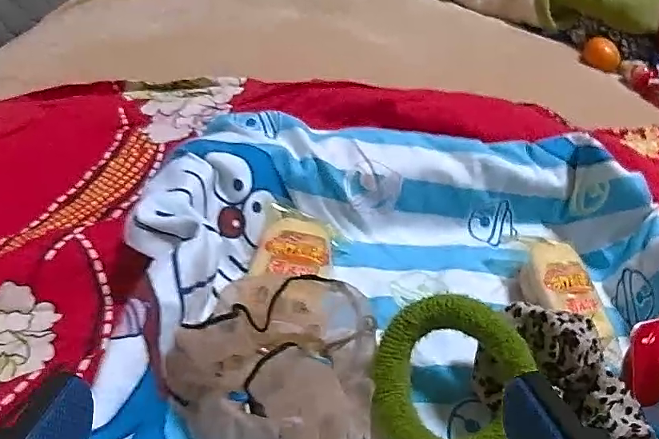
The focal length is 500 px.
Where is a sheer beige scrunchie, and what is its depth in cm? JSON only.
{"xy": [278, 389], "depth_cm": 18.3}
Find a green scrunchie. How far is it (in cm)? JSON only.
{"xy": [442, 389], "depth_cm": 23.2}
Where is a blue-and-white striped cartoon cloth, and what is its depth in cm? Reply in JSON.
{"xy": [438, 197], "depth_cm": 31.0}
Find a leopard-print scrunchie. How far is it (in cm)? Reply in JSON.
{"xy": [574, 373], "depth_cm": 19.0}
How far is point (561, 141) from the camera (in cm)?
31.2
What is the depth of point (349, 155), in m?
0.308
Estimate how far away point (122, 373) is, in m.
0.183
